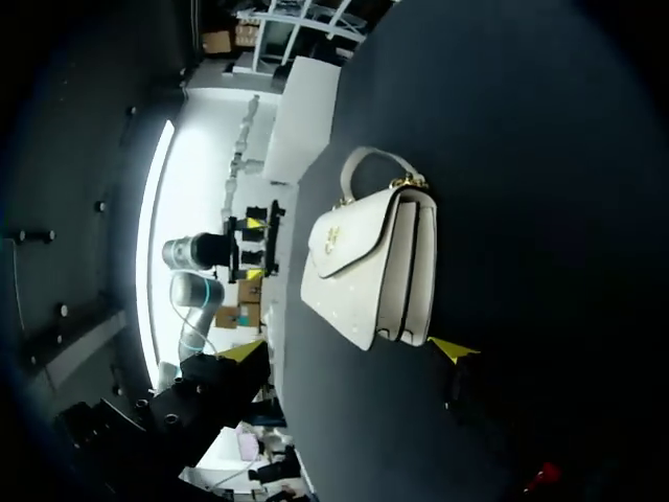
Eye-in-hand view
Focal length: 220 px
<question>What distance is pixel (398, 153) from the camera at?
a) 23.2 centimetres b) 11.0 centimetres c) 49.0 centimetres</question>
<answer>a)</answer>
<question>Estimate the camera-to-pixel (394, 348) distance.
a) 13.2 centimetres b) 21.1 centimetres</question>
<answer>b)</answer>
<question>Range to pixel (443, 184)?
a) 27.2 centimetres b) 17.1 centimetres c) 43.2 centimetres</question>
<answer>b)</answer>
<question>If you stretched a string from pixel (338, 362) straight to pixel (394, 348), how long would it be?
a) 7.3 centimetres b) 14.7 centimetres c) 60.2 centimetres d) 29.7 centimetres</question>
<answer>b)</answer>
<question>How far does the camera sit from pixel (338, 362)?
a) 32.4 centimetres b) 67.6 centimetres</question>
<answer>a)</answer>
